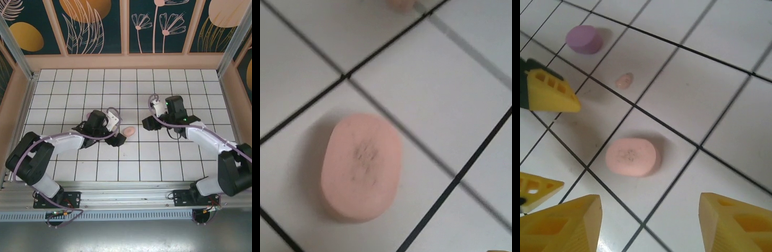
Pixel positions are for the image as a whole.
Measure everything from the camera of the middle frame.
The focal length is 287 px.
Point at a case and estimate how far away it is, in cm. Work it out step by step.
Position in the image: (361, 166)
Opposite edges: (322, 160), (400, 173)
Size in pixels = √((400 − 322)² + (173 − 160)²) = 79 px
True size ≈ 4.2 cm
Depth = focal length × true size / size in pixels = 287 × 4.2 / 79 = 15.3 cm
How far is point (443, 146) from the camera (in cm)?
18.9
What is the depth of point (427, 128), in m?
0.191
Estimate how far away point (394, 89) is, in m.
0.198
